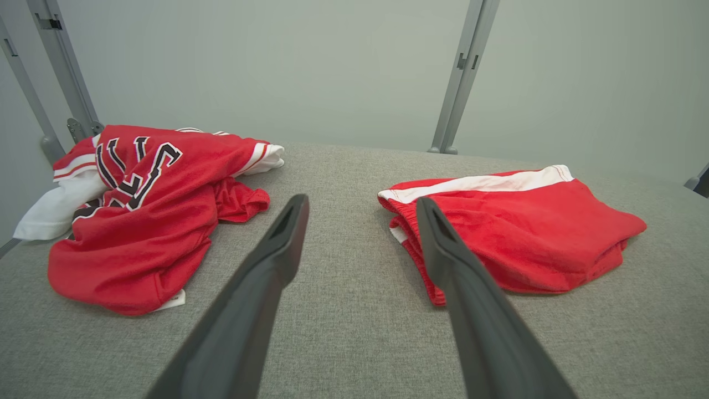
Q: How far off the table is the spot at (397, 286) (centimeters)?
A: Approximately 0.0 cm.
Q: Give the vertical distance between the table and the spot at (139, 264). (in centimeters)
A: Approximately 2.5 cm.
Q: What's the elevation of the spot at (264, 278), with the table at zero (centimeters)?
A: Approximately 13.9 cm.
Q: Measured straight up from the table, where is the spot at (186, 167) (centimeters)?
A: Approximately 5.5 cm.
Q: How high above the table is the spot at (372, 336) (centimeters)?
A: Approximately 0.0 cm.
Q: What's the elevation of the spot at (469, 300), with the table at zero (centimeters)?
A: Approximately 14.3 cm.
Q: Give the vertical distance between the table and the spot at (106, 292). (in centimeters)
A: Approximately 2.2 cm.
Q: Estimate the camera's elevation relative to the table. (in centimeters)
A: Approximately 20.2 cm.
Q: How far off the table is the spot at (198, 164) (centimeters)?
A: Approximately 5.5 cm.
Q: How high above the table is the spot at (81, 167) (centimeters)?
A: Approximately 2.8 cm.
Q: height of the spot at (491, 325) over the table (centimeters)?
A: Approximately 14.5 cm.
